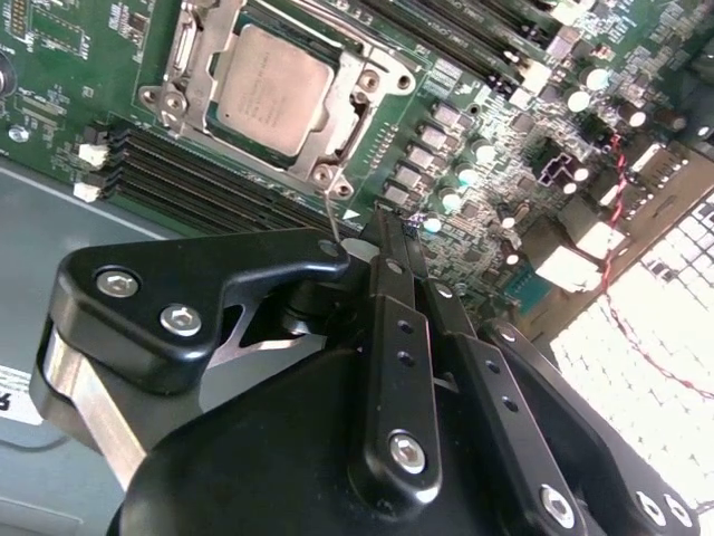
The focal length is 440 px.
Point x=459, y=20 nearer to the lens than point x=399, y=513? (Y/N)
N.
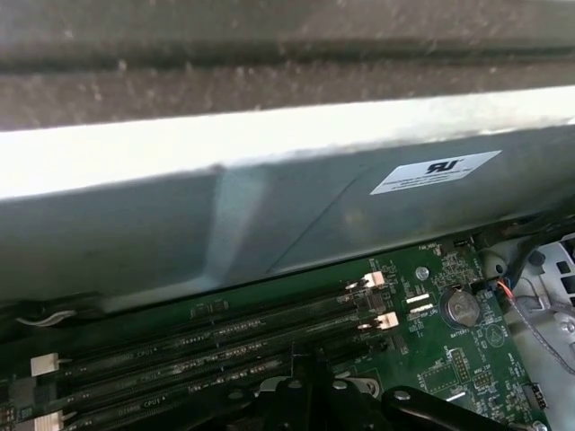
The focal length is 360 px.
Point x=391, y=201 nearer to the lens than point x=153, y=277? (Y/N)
Y.
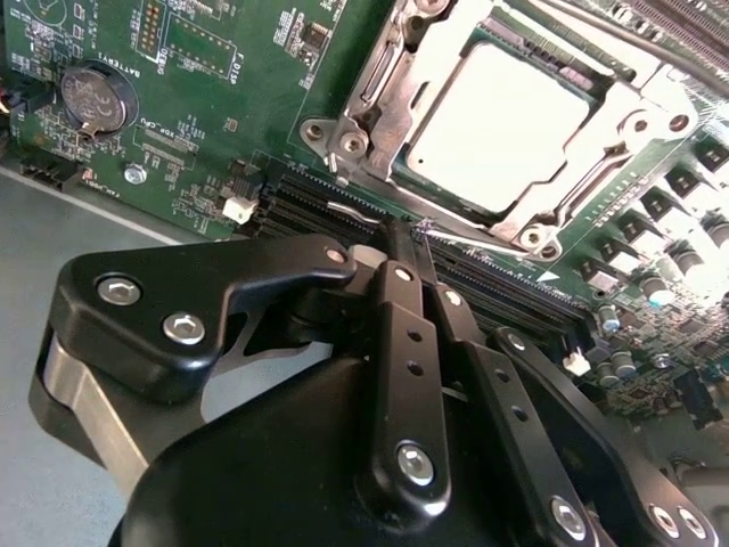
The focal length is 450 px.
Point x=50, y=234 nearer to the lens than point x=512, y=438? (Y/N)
N.
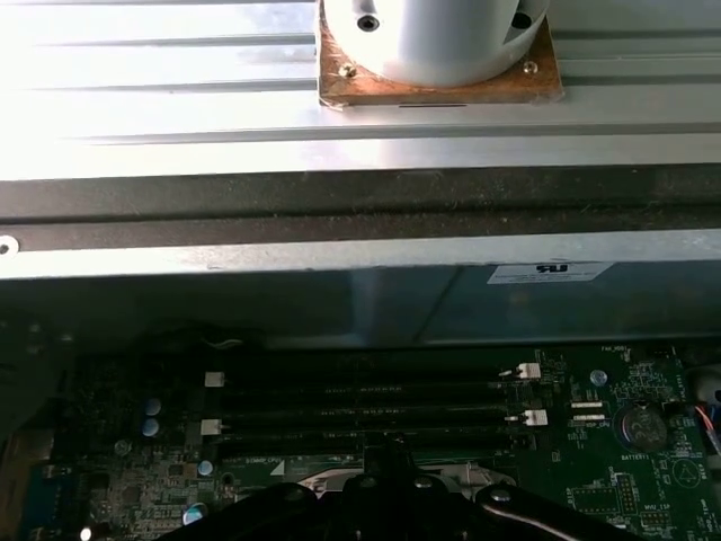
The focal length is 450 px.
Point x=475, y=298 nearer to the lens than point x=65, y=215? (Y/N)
N.
